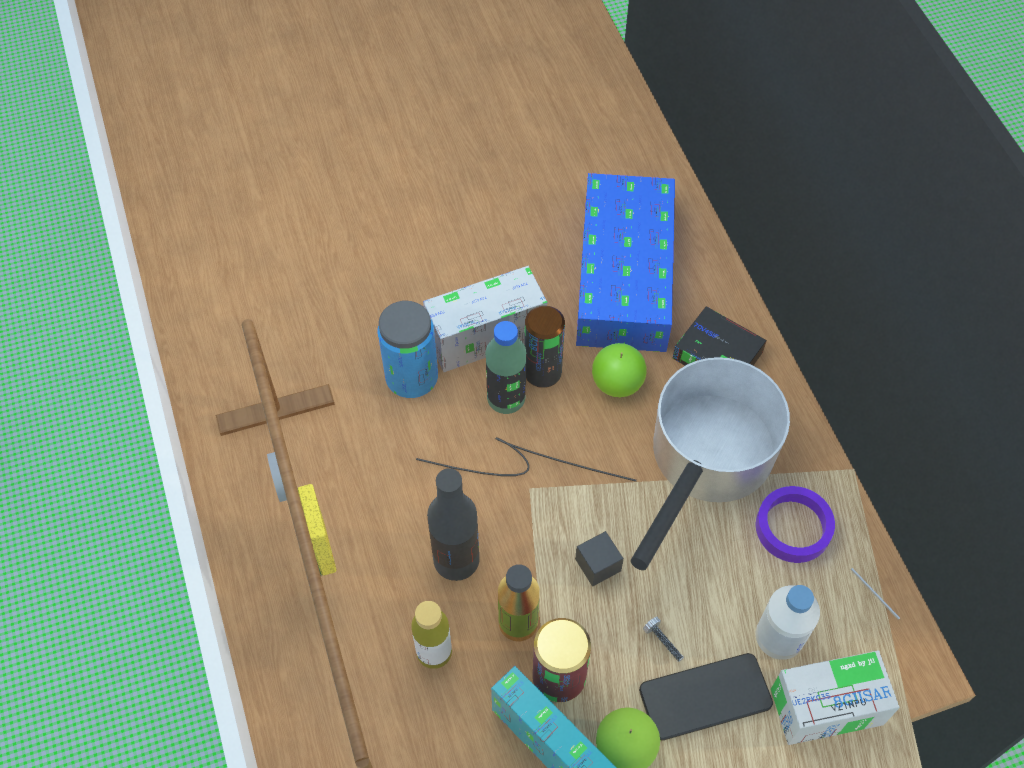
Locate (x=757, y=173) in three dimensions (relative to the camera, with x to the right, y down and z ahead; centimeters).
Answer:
(44.5, -38.2, 230.1)

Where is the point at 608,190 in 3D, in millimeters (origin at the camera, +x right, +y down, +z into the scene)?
(142, -284, 1861)

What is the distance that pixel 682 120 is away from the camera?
102.00 inches

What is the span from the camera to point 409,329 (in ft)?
5.42

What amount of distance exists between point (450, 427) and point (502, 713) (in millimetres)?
414

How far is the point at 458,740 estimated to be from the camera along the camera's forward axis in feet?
5.00

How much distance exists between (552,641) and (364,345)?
1.834 ft

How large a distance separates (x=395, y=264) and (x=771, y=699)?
0.82m

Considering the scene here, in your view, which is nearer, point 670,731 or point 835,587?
point 670,731

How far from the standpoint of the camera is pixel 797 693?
1.48 m

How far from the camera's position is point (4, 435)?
2.79m

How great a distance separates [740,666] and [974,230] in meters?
0.65

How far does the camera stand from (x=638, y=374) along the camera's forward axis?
5.644ft

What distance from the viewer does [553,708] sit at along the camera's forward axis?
4.755 feet

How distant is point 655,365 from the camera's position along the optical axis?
179.3 cm

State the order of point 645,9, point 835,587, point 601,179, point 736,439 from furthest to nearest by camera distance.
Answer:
point 645,9, point 601,179, point 736,439, point 835,587

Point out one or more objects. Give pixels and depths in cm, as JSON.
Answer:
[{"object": "box", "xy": [718, 340], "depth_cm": 177.4}, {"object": "bolt", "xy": [662, 637], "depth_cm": 157.2}]

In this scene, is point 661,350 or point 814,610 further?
point 661,350
